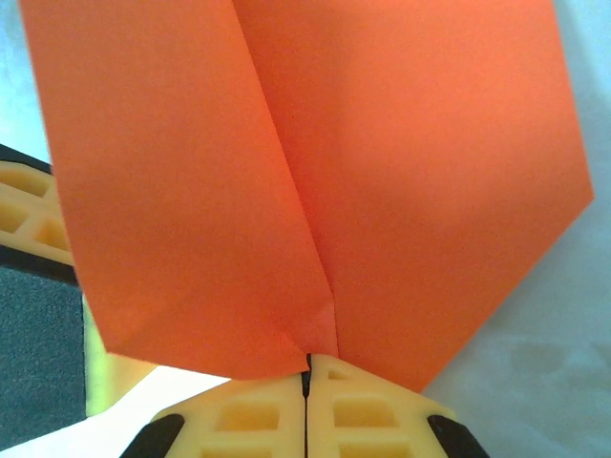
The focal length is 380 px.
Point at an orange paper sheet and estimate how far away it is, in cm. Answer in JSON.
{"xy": [376, 153], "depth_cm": 8.2}
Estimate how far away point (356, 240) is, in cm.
8.7
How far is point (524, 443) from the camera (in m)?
0.08
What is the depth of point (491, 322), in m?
0.08
